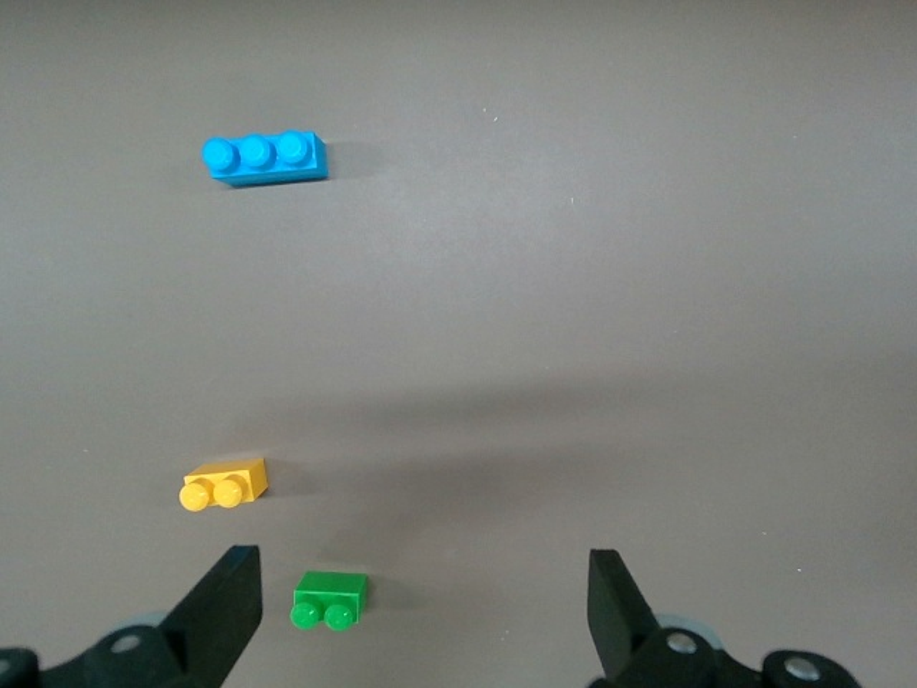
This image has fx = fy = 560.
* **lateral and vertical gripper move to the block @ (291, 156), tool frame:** left: 134 mm, up: 197 mm
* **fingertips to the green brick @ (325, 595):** 415 mm
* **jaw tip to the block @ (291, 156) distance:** 398 mm
